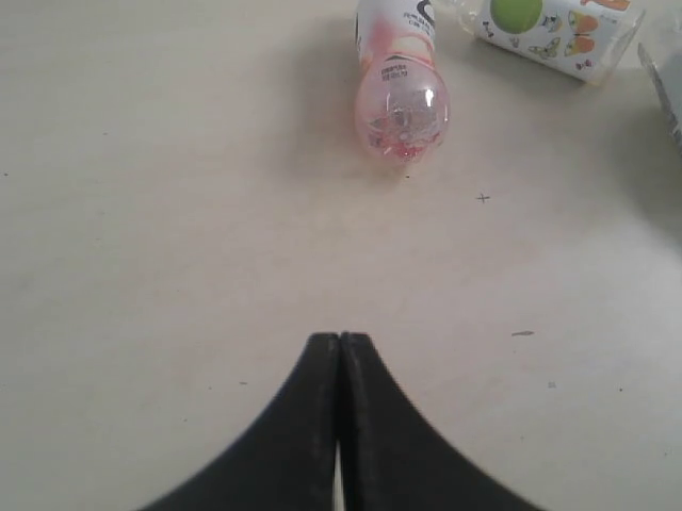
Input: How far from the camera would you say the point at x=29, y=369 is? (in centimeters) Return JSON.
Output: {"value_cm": 27.6}
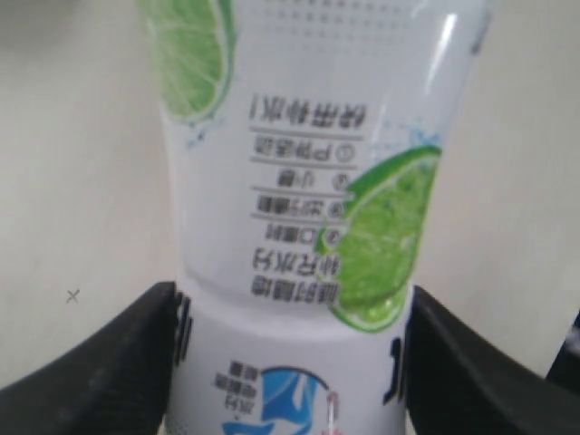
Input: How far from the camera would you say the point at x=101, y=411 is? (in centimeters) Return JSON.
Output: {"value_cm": 7.0}
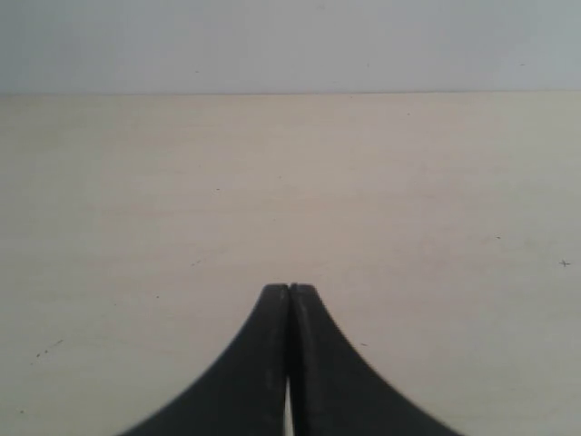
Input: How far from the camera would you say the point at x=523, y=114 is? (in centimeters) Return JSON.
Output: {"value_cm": 64.4}
